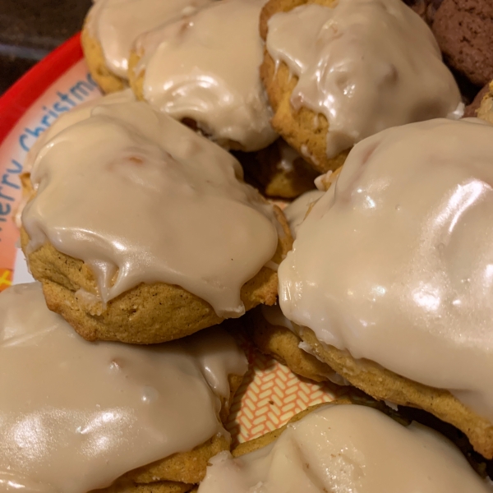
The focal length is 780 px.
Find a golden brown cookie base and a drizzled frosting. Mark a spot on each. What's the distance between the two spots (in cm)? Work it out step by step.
Golden brown cookie base: pixel (139, 301), depth ≈ 19.9 cm
Drizzled frosting: pixel (150, 206), depth ≈ 20.1 cm
Difference in the image plane ≈ 2.5 cm
Depth difference = 20.1 - 19.9 = 0.2 cm
Straight-line distance = √(difference in the image plane² + depth difference²) = √(2.5² + 0.2²) = 2.5 cm
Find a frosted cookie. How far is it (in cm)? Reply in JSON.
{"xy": [343, 457], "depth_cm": 18.7}
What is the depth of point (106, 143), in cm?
21.4
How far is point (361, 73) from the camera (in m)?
0.222
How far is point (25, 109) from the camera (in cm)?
29.2
